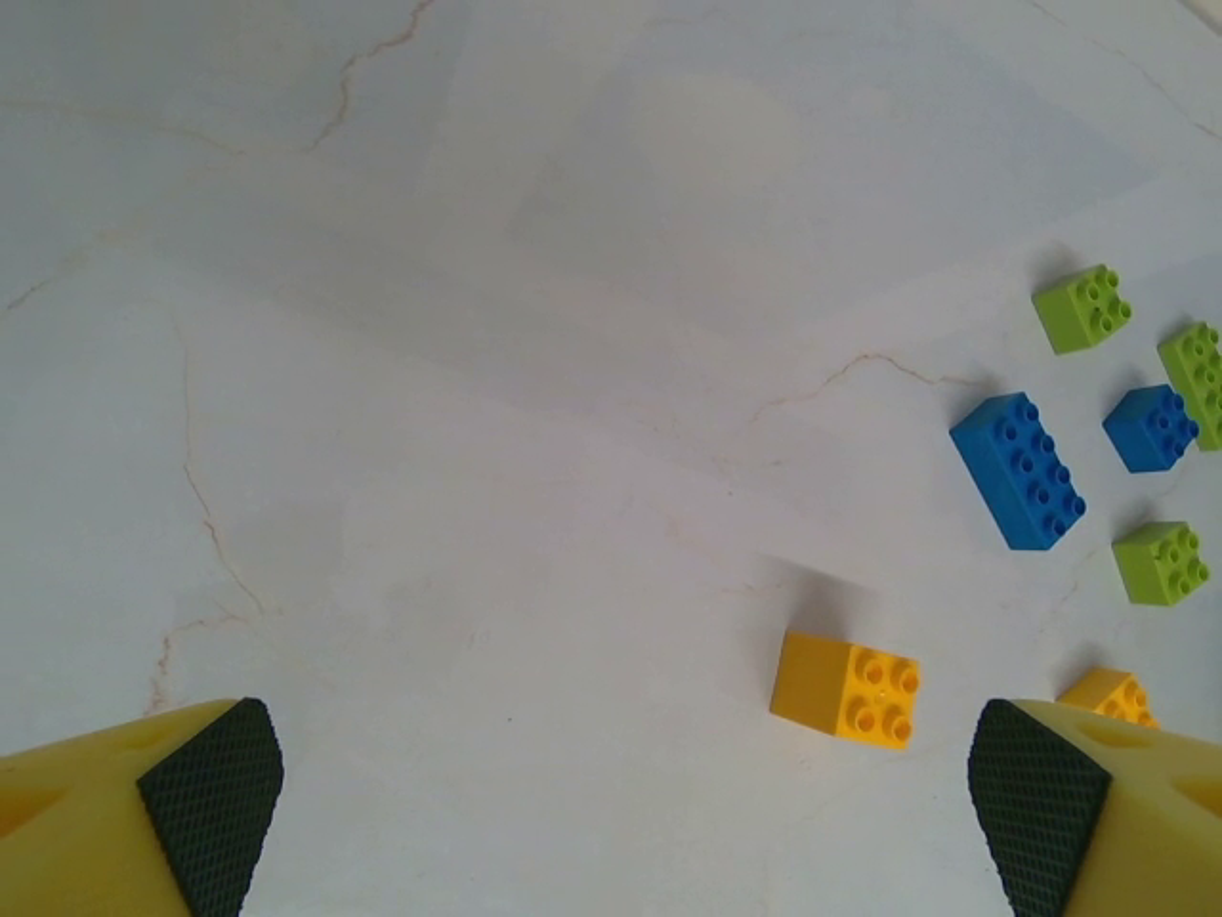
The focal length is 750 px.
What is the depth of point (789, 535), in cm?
29.2
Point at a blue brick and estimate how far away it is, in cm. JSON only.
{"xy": [1003, 444], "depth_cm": 31.5}
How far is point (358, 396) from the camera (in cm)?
23.5
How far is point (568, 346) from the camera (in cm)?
26.4
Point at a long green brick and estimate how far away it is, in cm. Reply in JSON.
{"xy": [1190, 354], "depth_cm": 38.8}
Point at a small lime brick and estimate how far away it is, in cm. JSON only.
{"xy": [1083, 310], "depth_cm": 34.5}
